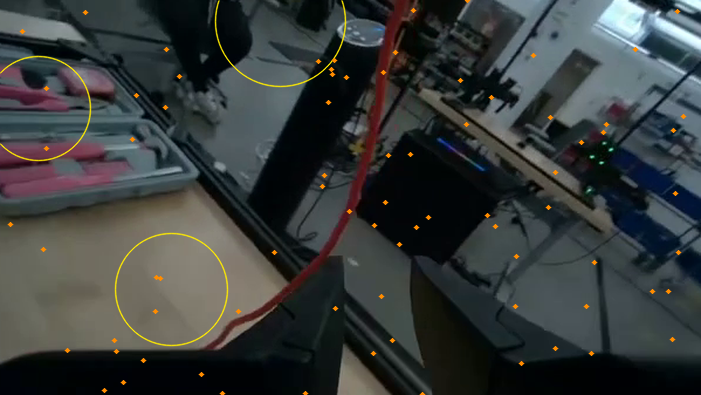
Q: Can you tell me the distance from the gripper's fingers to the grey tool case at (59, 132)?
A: 448 mm.
